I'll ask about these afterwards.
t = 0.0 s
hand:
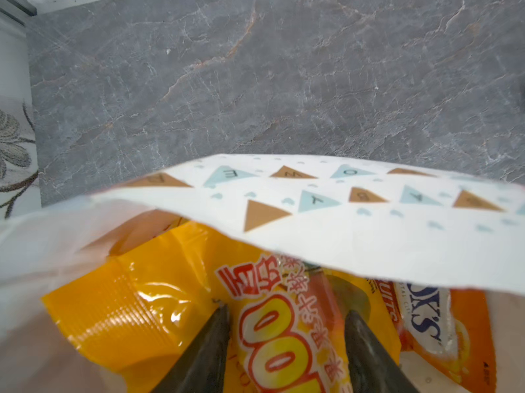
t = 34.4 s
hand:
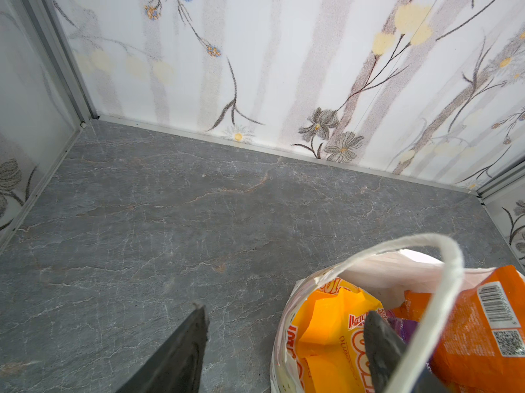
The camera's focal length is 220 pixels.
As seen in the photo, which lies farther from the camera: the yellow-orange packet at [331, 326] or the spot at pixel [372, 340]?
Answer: The yellow-orange packet at [331, 326]
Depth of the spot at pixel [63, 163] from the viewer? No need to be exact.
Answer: 42 cm
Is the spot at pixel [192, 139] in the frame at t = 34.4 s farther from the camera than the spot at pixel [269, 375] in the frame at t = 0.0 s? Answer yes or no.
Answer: Yes
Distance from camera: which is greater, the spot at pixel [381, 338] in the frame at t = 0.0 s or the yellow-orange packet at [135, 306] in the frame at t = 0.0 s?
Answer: The spot at pixel [381, 338] in the frame at t = 0.0 s
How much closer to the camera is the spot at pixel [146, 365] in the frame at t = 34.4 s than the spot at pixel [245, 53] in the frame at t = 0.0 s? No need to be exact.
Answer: 25 cm
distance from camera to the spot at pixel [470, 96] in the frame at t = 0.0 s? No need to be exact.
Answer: 26 cm
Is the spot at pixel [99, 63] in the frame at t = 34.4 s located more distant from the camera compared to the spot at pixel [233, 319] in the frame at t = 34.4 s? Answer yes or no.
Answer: Yes
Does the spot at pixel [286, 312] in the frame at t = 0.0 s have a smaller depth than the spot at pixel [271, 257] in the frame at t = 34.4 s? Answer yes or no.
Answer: Yes
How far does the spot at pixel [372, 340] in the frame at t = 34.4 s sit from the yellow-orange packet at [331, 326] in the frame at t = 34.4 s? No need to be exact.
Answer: 13 cm
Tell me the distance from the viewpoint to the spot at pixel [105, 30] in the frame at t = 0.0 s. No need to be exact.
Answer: 36 cm
